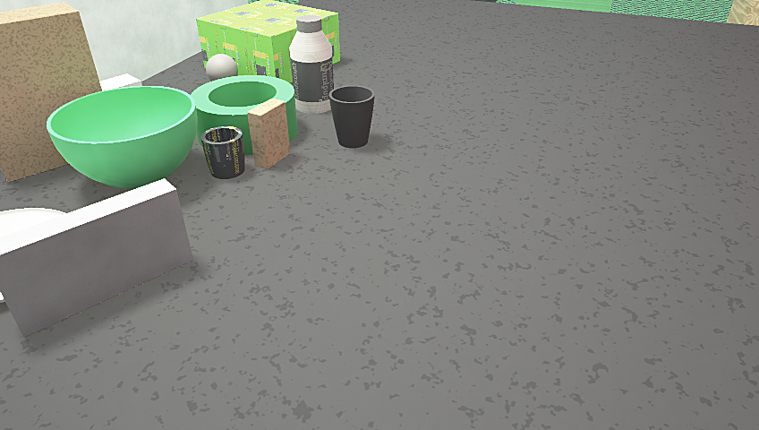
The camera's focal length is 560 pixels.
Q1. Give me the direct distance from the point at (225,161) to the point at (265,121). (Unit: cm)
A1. 5.6

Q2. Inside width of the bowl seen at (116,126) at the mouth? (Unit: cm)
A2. 12.6

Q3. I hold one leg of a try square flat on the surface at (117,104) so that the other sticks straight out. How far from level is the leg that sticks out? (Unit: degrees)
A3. 8

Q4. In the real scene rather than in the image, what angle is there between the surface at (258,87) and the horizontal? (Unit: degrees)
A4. 90

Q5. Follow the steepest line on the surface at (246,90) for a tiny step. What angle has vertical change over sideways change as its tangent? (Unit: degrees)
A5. 90

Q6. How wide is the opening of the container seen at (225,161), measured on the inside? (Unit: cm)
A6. 3.2

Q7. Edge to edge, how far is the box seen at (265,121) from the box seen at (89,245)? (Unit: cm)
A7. 14.4

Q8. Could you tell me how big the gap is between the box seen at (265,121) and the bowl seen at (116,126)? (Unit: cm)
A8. 4.9

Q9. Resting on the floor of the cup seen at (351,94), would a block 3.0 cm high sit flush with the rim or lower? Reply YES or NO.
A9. YES

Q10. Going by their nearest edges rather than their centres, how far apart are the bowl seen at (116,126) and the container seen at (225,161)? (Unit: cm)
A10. 0.5

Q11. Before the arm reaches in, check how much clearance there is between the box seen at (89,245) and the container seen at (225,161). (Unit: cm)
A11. 11.3

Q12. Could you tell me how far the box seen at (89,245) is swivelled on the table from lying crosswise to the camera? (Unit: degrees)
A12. 42

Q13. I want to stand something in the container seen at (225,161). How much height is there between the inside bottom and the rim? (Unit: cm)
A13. 3.7

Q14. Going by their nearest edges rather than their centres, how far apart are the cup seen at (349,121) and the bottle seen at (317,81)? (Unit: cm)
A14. 6.5

